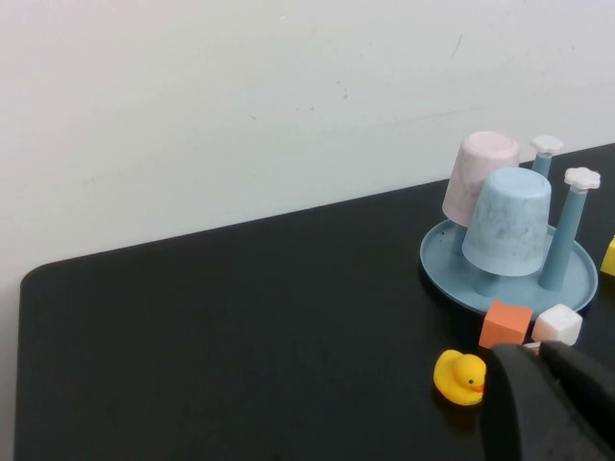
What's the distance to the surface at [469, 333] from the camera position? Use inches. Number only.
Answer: 22.5
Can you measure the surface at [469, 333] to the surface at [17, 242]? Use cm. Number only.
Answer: 47.0
